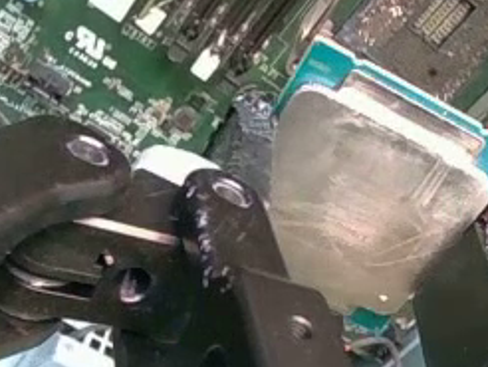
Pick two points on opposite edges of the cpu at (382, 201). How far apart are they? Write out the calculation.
True size ≈ 3.9 cm
Opposite edges: (274, 139), (451, 241)
Size in pixels = √((451 − 274)² + (241 − 139)²) = 204 px
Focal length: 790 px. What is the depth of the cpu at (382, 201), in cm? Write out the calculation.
Depth = focal length × true size / size in pixels = 790 × 3.9 / 204 = 15.1 cm
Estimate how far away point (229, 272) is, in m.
0.09
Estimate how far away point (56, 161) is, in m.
0.10
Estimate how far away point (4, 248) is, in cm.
8.6
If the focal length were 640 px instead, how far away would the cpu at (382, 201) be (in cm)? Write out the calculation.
Depth = focal length × true size / size in pixels = 640 × 3.9 / 204 = 12.2 cm
